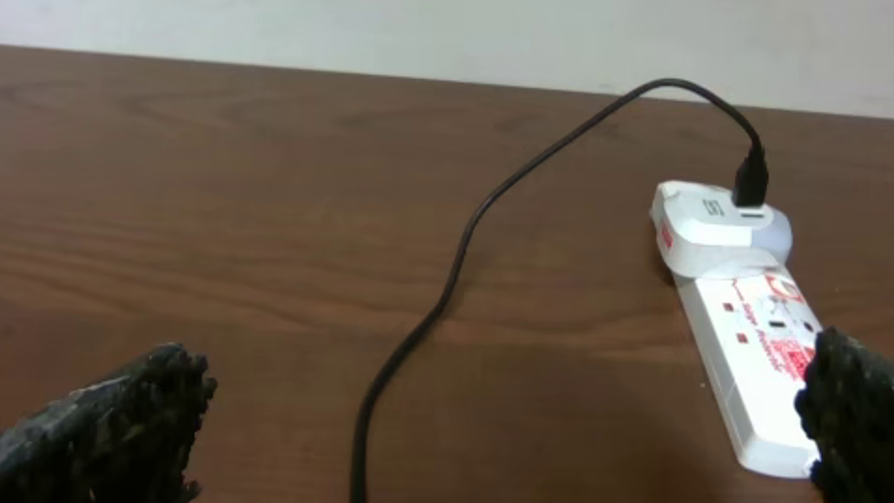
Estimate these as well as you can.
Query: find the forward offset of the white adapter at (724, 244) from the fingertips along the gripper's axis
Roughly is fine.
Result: 8 inches.
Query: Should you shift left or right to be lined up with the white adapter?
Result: Right.
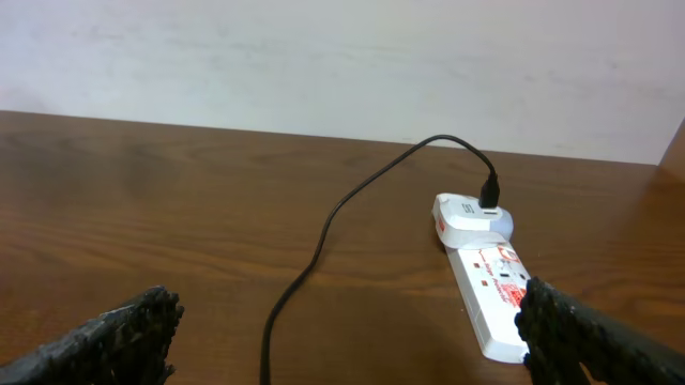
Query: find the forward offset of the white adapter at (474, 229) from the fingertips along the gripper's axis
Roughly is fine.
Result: 8 inches.
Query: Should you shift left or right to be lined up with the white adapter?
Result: Right.
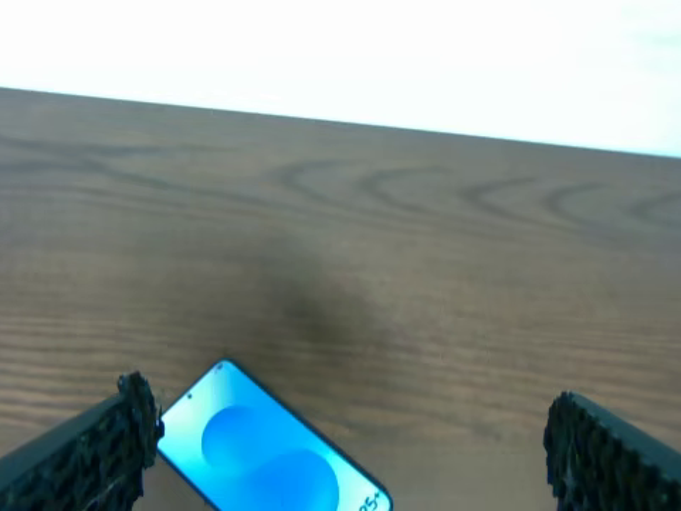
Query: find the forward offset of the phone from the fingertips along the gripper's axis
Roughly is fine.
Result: 6 inches.
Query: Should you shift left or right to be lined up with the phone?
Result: Left.
